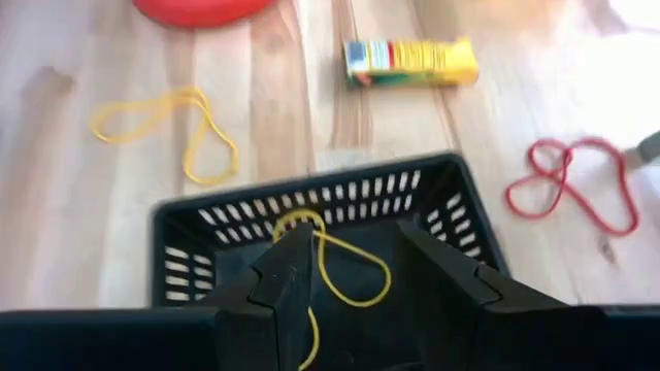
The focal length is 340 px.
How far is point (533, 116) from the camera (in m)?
0.24
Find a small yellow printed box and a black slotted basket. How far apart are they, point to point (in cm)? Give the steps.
Small yellow printed box: at (410, 60), depth ≈ 23.6 cm
Black slotted basket: at (356, 260), depth ≈ 20.0 cm
Gap in the image plane ≈ 13.9 cm
Depth gap = 23.6 − 20.0 = 3.6 cm
Distance = √(gap in the image plane² + depth gap²) = √(13.9² + 3.6²) = 14.4 cm
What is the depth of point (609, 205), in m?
0.21
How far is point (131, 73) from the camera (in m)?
0.26
